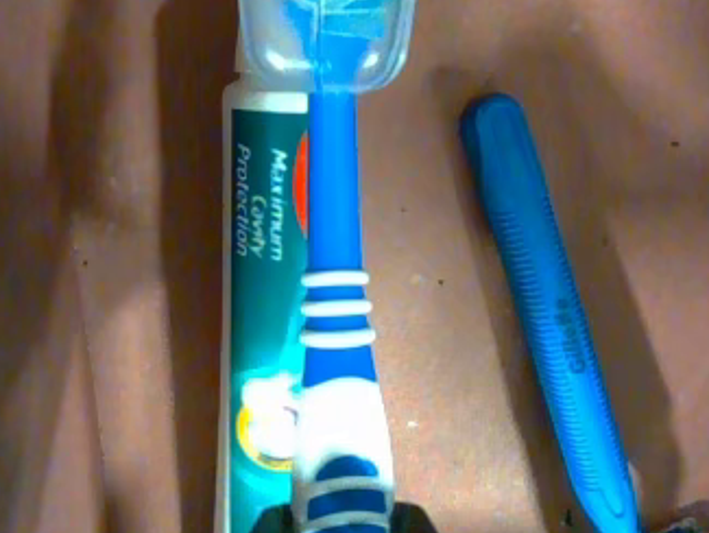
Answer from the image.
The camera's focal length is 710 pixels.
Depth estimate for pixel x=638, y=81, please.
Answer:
Approximately 0.138 m.
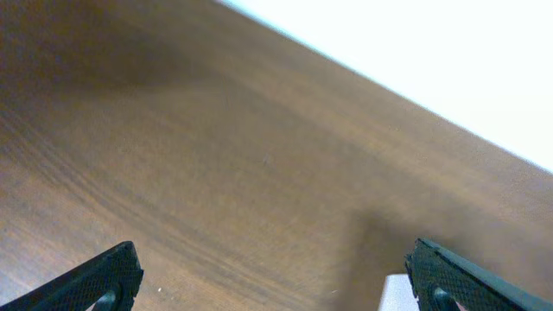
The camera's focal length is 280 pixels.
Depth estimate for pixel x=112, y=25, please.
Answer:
Approximately 0.470 m.
